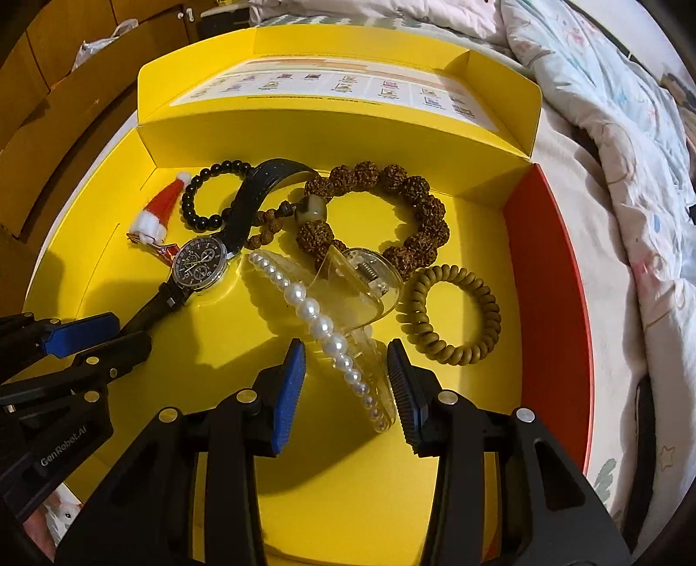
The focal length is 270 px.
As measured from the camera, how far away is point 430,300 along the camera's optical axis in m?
0.143

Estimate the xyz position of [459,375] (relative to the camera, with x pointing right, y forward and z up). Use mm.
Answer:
(60, 124, -50)

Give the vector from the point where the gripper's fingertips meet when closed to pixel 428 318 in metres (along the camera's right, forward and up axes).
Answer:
(0.041, 0.000, 0.017)

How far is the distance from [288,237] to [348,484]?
0.140 metres

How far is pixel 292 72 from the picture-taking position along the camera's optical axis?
20.5 cm

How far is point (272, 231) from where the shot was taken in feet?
0.514

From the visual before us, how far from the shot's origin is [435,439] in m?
0.063

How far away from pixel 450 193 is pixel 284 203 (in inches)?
4.71

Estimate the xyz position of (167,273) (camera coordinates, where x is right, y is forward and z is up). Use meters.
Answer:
(-0.115, 0.149, 0.004)

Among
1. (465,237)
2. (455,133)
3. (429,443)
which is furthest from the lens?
(465,237)

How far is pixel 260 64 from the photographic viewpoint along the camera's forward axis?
24.1 cm

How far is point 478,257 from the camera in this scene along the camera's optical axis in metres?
0.160

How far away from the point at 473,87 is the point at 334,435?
37.2cm

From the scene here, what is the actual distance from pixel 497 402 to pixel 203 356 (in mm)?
160

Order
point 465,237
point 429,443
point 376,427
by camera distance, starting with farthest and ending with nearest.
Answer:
point 465,237
point 376,427
point 429,443

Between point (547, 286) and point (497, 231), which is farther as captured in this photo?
point (497, 231)

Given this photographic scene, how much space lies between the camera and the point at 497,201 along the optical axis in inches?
6.95

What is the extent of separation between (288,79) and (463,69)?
0.844 feet

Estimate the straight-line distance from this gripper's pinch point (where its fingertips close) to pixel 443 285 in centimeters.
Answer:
6.8

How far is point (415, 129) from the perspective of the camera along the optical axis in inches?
5.81

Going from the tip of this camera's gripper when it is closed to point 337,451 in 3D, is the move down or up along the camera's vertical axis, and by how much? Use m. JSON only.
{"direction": "down", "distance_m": 0.043}

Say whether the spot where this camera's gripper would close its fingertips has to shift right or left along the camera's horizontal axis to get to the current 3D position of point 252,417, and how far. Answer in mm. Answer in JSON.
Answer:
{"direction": "left", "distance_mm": 27}

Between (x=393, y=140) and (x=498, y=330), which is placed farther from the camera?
(x=393, y=140)

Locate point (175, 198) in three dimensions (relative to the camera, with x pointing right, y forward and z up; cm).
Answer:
(-12.3, 16.3, 5.9)

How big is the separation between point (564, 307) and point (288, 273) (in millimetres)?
141

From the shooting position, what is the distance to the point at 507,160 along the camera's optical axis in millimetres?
146

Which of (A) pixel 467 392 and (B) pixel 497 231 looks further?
(B) pixel 497 231
